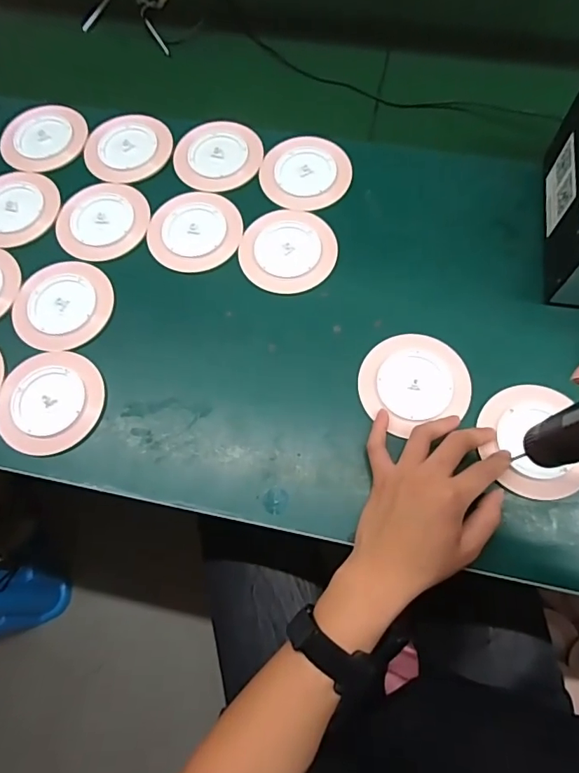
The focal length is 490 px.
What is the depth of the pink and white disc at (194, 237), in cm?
52.7
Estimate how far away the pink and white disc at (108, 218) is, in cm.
53.7
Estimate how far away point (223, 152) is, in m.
0.560
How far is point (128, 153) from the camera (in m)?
0.566
